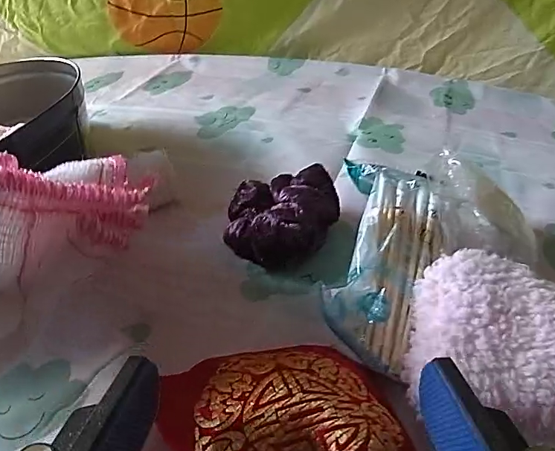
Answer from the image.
Quick one: depth of the dark purple scrunchie? (Use "absent" if it's out of view.)
=> Approx. 209 mm
Checking: how far is point 350,32 from my camera right now?
=> Approx. 441 mm
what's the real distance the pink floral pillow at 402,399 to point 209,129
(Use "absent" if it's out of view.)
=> absent
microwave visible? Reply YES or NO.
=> NO
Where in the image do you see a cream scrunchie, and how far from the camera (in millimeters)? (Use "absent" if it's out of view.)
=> absent
